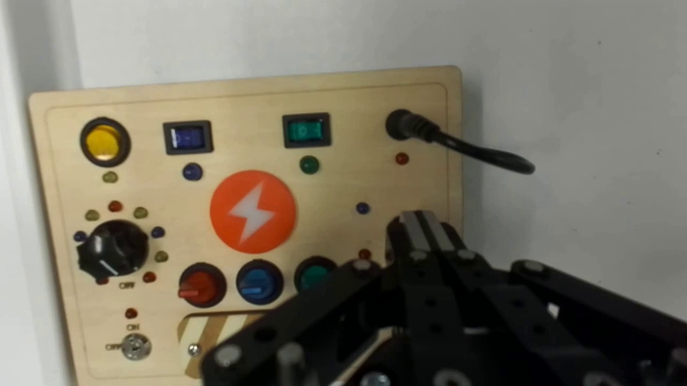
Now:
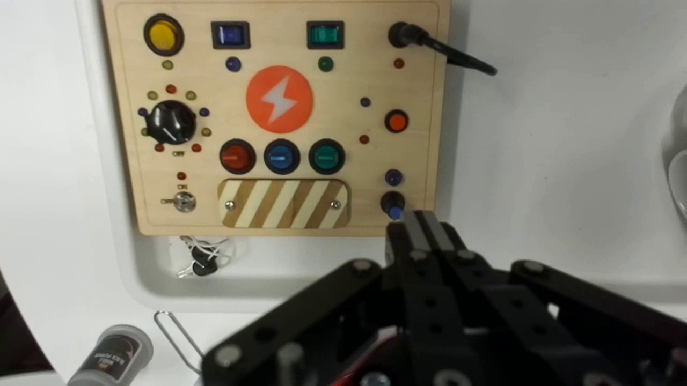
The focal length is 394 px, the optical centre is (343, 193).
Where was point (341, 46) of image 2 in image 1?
[327, 142]
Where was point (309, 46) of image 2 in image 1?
[287, 145]
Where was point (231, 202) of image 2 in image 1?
[195, 346]
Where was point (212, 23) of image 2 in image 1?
[165, 125]
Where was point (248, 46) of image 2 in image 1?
[210, 149]
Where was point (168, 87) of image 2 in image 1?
[112, 204]
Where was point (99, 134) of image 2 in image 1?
[26, 266]
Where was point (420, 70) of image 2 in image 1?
[430, 165]
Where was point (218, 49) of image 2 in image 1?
[173, 155]
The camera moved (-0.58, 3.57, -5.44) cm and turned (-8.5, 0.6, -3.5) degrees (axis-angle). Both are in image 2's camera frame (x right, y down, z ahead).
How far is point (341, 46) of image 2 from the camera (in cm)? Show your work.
Match in image 1: (327, 142)
Lens distortion: small
Corrected for the turn = (327, 142) rotated by (8.5, -0.6, 3.5) degrees = (327, 80)
Shift in y = 80 - 46 = 34 px
Pixels from centre = 80 - 193 = -113 px
Depth = (focal length · move down - pixels from centre · move ahead) / shift = (394 · 3.57 - (-113) · (-5.44)) / 34 = (1406.58 - 614.72) / 34 = 791.86 / 34 = 23.3 cm
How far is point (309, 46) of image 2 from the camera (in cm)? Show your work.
Match in image 1: (287, 145)
Lens distortion: small
Corrected for the turn = (287, 145) rotated by (8.5, -0.6, 3.5) degrees = (286, 80)
Shift in y = 80 - 46 = 34 px
Pixels from centre = 80 - 193 = -113 px
Depth = (focal length · move down - pixels from centre · move ahead) / shift = (394 · 3.57 - (-113) · (-5.44)) / 34 = (1406.58 - 614.72) / 34 = 791.86 / 34 = 23.3 cm
